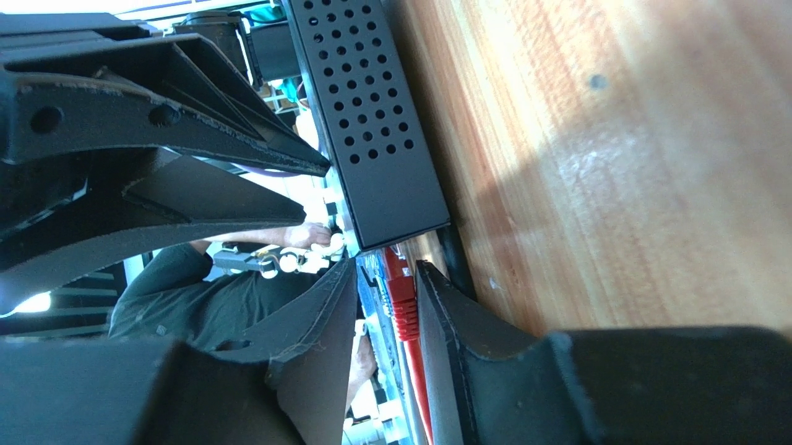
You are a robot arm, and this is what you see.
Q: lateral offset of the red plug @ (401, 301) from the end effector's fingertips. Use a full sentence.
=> The lateral shift required before the jaws line up with the red plug @ (401, 301) is 5mm to the right.
